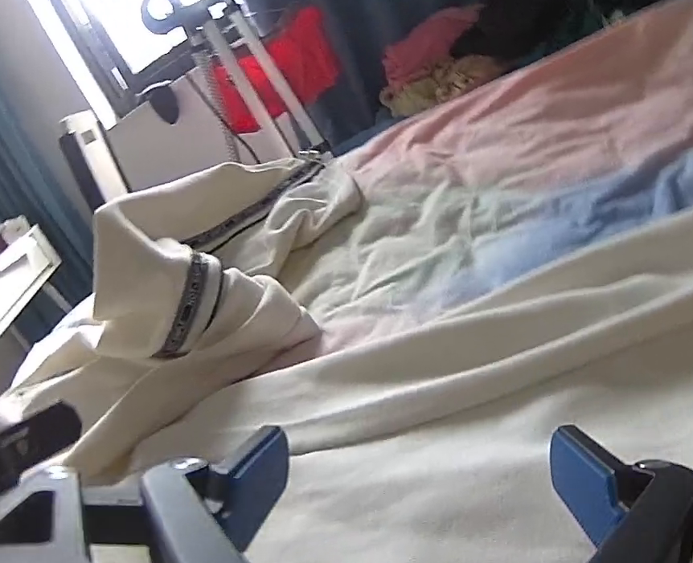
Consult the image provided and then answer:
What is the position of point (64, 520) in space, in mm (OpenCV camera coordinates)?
(-41, 33, 74)

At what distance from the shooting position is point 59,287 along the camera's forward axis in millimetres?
2034

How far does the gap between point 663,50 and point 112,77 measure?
1916mm

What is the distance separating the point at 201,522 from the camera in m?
0.08

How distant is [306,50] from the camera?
1326 mm

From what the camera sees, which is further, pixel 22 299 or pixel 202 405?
pixel 22 299

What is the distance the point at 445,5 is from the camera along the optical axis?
62.27 inches

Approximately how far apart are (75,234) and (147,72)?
2.085ft

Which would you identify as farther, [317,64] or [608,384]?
[317,64]

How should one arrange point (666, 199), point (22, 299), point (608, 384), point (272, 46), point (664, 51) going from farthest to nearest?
point (22, 299)
point (272, 46)
point (664, 51)
point (666, 199)
point (608, 384)

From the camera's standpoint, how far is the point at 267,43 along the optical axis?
1.36 m

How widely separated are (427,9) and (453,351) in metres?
1.51

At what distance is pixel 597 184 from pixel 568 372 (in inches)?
8.15

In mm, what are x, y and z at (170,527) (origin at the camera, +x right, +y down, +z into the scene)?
(-25, 34, 76)

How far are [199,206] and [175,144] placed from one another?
1.50 metres

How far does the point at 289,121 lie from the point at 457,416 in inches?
46.48

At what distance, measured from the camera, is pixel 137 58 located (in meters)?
1.98

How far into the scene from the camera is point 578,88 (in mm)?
567

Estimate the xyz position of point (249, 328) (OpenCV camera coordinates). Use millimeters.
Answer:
(-75, 36, 456)

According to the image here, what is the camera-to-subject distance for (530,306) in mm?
322

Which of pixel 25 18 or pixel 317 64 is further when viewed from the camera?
pixel 25 18

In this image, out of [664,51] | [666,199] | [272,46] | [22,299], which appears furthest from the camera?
[22,299]

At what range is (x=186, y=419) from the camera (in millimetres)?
438
